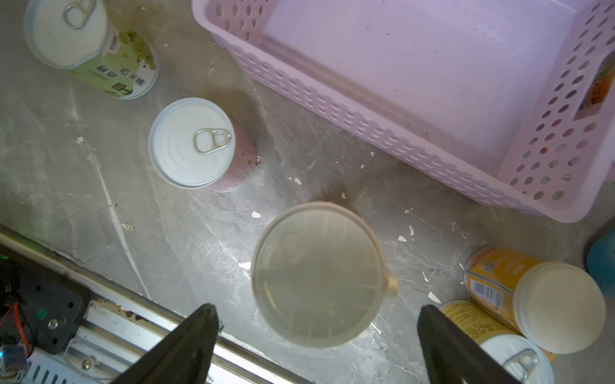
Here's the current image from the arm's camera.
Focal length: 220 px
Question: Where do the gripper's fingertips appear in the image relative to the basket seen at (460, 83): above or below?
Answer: Below

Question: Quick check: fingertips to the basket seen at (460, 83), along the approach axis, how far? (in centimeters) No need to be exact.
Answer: 21 cm

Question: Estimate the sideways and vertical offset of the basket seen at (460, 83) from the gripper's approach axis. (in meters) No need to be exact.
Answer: Right by 0.17 m, then up by 0.08 m

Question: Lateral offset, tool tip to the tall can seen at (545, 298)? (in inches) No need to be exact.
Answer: Right by 7 in

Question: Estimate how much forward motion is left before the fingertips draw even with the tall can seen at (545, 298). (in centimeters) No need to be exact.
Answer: 6 cm

